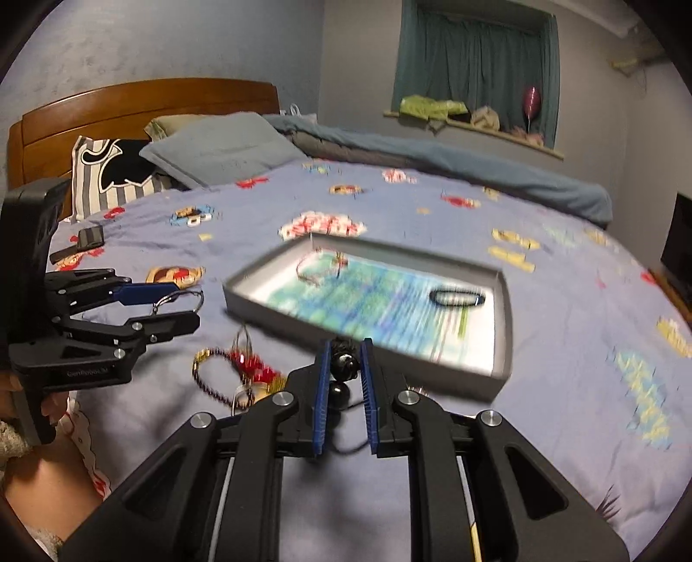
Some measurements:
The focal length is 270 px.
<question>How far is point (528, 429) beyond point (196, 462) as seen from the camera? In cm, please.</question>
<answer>10.7 cm</answer>
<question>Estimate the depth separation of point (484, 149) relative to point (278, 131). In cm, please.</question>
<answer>51.8 cm</answer>
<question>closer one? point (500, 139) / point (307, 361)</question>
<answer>point (307, 361)</answer>
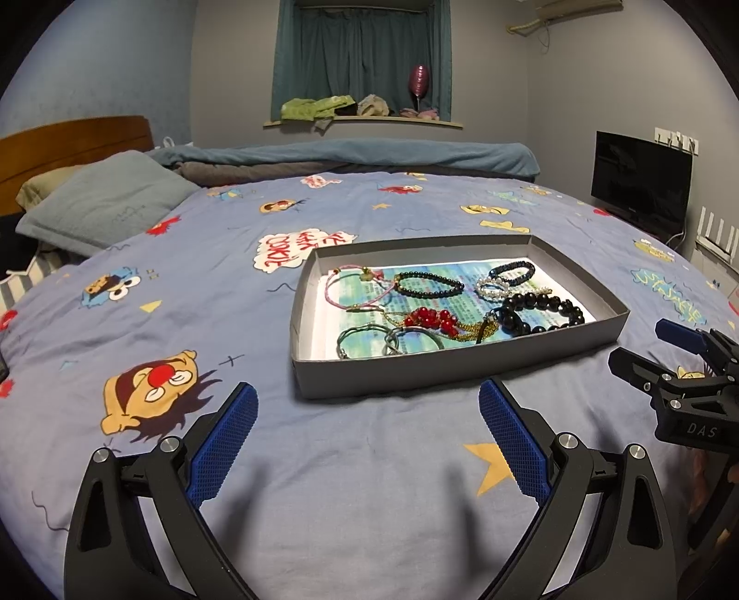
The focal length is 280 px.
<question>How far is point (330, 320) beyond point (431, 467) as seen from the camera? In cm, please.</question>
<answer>12.1 cm</answer>
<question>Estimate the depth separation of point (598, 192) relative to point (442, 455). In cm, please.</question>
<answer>109.0 cm</answer>
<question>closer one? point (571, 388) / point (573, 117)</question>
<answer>point (571, 388)</answer>
